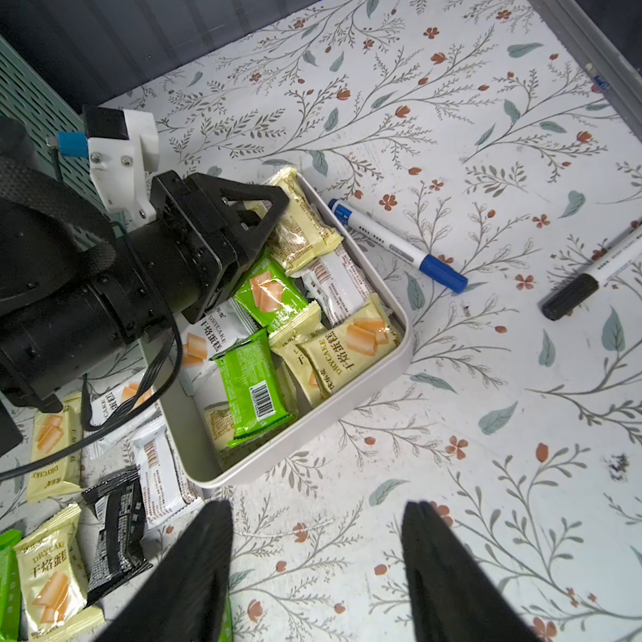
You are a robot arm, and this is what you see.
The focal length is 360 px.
Operator: In the camera view, which side of the green cookie packet at <269, 297>, right or left, faces away from the gripper?
Robot: Left
Operator: Starting from the middle of the photo, should the arm slide left or right to avoid the storage box at <195, 446>?
Robot: Right
